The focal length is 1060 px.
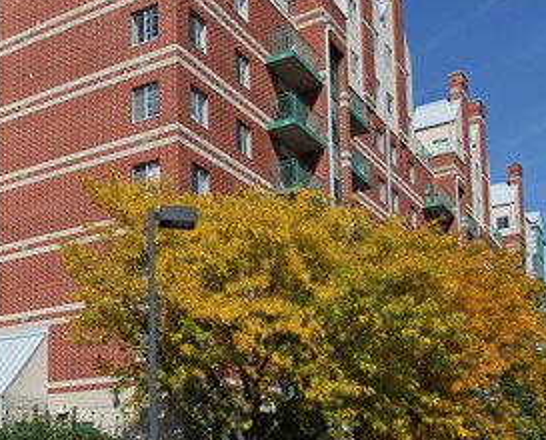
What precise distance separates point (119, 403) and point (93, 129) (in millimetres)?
8794

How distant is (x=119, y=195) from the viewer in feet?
88.5

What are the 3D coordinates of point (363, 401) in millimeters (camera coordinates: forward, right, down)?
(28078, 2281, 4588)

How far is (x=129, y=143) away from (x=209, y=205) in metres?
6.94

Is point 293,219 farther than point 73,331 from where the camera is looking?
No

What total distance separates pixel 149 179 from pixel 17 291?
9.65 m

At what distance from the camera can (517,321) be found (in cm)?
3896

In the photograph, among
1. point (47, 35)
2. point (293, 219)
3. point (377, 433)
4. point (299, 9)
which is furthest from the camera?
point (299, 9)

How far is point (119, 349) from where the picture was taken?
99.0 ft

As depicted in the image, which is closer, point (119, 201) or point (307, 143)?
point (119, 201)

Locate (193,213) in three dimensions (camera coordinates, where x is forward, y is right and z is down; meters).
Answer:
(19.86, -1.50, -0.14)

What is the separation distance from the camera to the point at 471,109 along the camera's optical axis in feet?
254

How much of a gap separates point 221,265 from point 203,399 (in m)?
4.75

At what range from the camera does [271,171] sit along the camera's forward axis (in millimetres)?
38479

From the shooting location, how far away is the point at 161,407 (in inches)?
1181

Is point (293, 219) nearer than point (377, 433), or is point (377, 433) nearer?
point (293, 219)

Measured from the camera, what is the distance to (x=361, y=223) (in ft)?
98.2

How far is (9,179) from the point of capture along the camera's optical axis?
119 ft

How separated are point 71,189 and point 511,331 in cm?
1646

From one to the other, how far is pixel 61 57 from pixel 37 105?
1869mm

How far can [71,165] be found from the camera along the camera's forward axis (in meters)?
34.4

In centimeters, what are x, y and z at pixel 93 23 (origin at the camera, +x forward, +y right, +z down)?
(3470, -600, -655)

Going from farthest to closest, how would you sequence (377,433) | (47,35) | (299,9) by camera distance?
(299,9) > (47,35) > (377,433)
